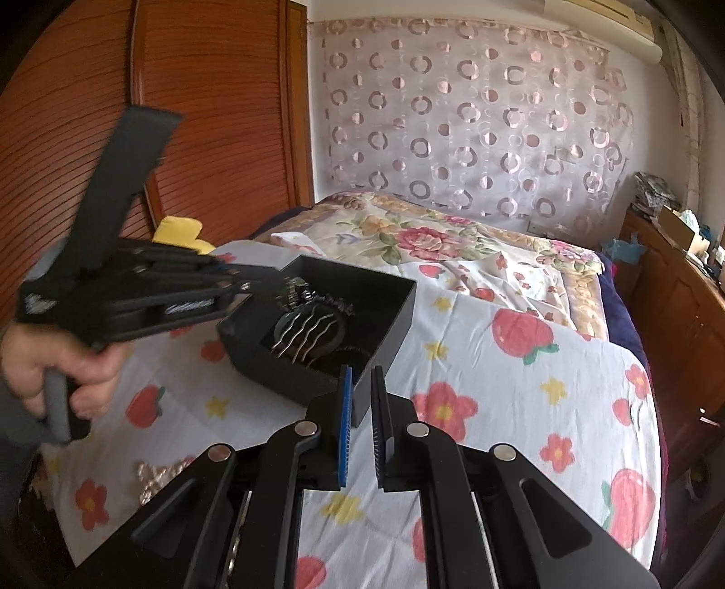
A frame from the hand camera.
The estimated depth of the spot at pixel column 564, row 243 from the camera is 101.1 cm.
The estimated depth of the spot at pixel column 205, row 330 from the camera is 28.0 cm.
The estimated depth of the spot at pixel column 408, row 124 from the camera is 164.2 cm.
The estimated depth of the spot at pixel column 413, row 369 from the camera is 23.9 cm.
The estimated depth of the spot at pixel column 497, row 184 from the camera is 163.4 cm.
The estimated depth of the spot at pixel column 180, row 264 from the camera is 16.4 cm.
